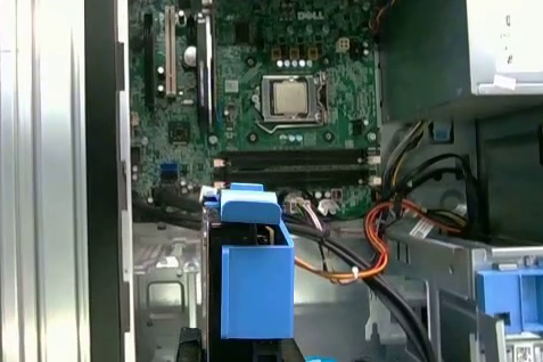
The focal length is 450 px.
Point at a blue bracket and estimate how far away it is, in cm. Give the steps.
Pixel: (258, 272)
Edge pixels: (222, 261), (293, 260)
Size in the image = √((293 − 222)² + (261 − 260)²) = 71 px
Real size ≈ 1.9 cm
Depth = focal length × real size / size in the image = 450 × 1.9 / 71 = 12.0 cm
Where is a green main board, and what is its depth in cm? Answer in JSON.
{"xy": [314, 26], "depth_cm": 44.5}
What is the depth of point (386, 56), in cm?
44.4
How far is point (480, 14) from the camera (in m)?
0.307
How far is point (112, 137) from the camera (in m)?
0.280
